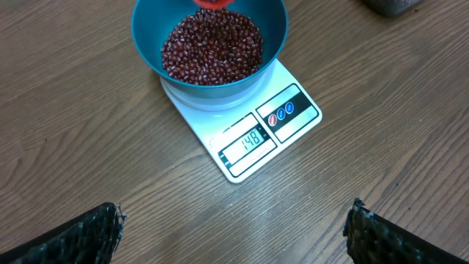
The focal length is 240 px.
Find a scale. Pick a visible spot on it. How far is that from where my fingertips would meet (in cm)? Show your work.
Where the fingertips would meet: pixel (233, 217), depth: about 9.5 cm
Scale: pixel (246, 125), depth: about 30.3 cm
Ahead = object depth - fingertip depth = 30.3 - 9.5 = 20.8 cm
Right of the fingertips: about 1.5 cm
Down from the fingertips: about -4.4 cm
Total distance = sqrt(ahead^2 + right^2 + down^2) = sqrt(20.8^2 + 1.5^2 + (-4.4)^2) = 21.3 cm
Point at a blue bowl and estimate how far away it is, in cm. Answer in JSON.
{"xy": [158, 14], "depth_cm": 28.6}
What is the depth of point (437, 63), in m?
0.360
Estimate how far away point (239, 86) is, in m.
0.258
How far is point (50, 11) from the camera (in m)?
0.382
